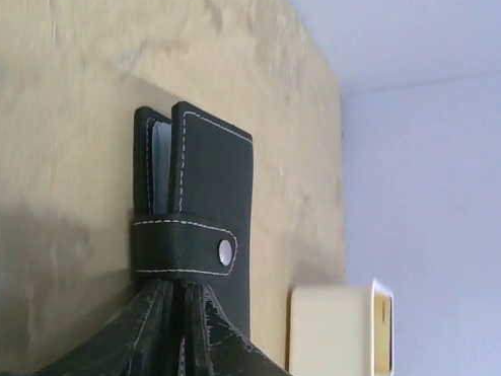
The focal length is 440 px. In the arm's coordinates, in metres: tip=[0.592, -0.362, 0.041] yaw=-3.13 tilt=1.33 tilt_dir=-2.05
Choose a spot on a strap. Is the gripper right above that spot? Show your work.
Strap: pixel (182, 245)
Spot straight below the gripper: (131, 290)
Error right in the image ≈ -0.001 m
Error up in the image ≈ 0.015 m
Image right, in the arm's axes = (cos(yaw), sin(yaw)) = (cos(-3.13), sin(-3.13)) = (-1.000, -0.012)
Image up, in the arm's axes = (-sin(yaw), cos(yaw)) = (0.012, -1.000)
Move = error right × image right + error up × image up = -0.001 × (-1.000, -0.012) + 0.015 × (0.012, -1.000) = (0.001, -0.015) m
Target = tip + move = (0.592, -0.362) + (0.001, -0.015) = (0.593, -0.377) m
Length of the move = √(0.001² + (-0.015)²) = 0.015 m
Lined up (within 0.02 m)? 0.015 < 0.02, so yes
